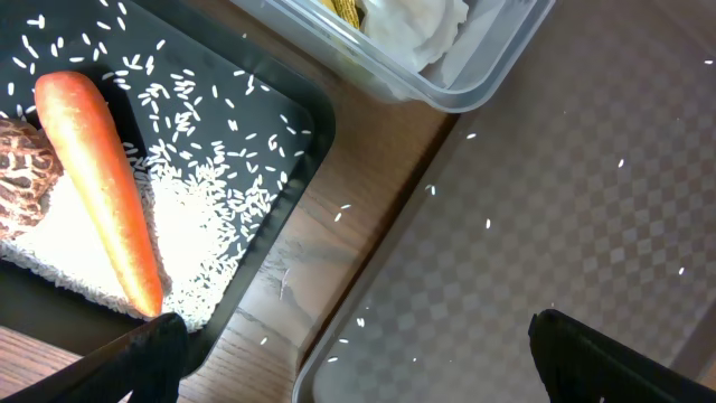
In this image, the crumpled wrapper @ (414, 27) is behind the carrot @ (101, 178) by roughly 0.029 metres.
Of the brown lumpy scrap @ (20, 168) and point (699, 263), the one in front from the camera's view is the brown lumpy scrap @ (20, 168).
The image puts point (396, 34) at a depth of 0.220 metres.
For point (694, 199) versus the black tray @ (302, 123), the deeper object is point (694, 199).
The distance from the camera to point (625, 178) is 0.274 metres.
